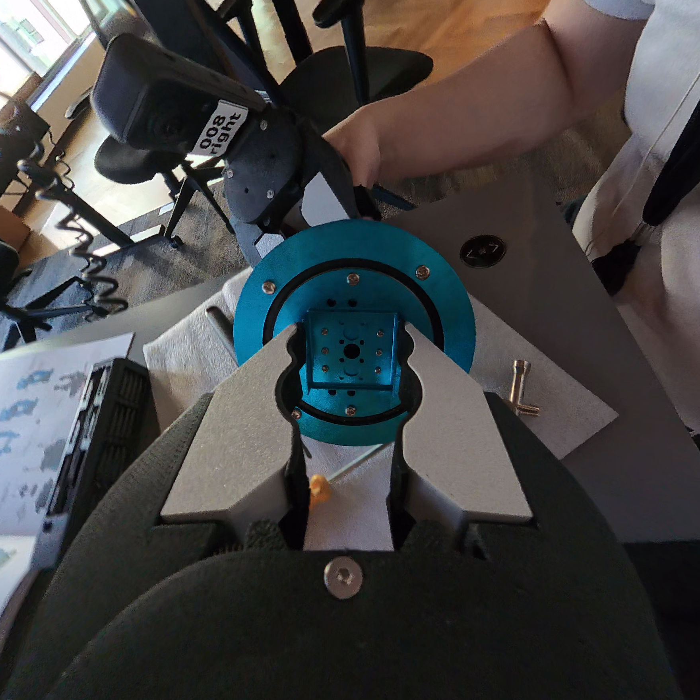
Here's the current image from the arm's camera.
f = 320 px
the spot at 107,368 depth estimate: 30.4 cm.
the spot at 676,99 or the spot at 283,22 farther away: The spot at 283,22.
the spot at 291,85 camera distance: 111.8 cm.
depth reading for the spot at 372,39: 220.0 cm.
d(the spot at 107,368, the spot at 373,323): 28.8 cm.
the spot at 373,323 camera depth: 14.8 cm.
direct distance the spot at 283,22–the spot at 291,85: 29.8 cm.
